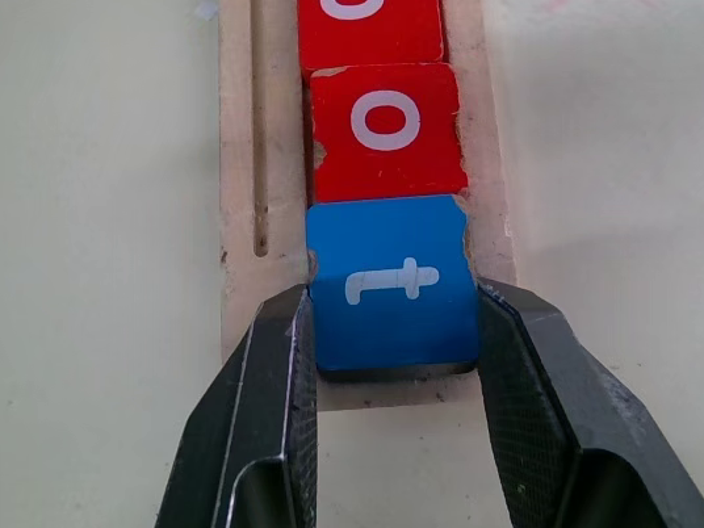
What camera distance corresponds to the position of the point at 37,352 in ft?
0.355

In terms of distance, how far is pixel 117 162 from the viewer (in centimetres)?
11.6

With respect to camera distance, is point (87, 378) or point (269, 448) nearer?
point (269, 448)

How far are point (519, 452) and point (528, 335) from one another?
0.016 meters

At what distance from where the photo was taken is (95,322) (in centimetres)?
10.9

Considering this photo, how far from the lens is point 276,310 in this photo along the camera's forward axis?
8.2 centimetres

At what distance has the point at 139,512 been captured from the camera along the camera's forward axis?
0.329 ft

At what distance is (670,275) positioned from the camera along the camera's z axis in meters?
0.105

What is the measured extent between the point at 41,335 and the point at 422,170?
0.286 ft

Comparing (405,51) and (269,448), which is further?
(405,51)

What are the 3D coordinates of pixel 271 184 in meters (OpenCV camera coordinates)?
(-0.017, -0.017, 0.108)

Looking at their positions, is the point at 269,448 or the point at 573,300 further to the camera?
the point at 573,300

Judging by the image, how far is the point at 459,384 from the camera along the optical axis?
0.098 meters

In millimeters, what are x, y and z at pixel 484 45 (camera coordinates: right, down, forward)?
(29, -48, 114)

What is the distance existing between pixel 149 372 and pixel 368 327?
0.047 meters

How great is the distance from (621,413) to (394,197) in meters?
0.056

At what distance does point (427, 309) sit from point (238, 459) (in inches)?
1.88

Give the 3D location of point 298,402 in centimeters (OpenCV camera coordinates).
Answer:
(-0.7, 1.8, 6.7)

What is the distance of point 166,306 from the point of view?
0.355 ft

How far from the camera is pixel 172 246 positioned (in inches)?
4.35
